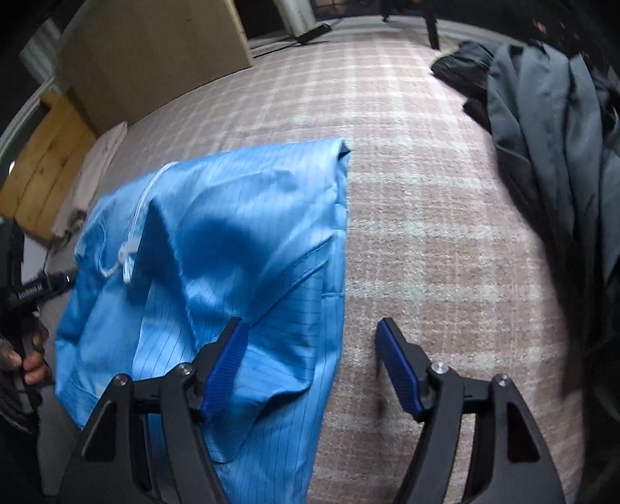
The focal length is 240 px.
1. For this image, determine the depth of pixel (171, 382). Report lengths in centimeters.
6.1
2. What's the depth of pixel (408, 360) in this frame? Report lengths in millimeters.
79
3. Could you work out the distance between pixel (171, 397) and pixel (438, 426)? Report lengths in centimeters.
7.8
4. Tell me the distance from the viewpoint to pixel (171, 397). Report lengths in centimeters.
5.5
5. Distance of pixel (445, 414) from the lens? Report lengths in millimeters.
49
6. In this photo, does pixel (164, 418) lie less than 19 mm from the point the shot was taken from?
no
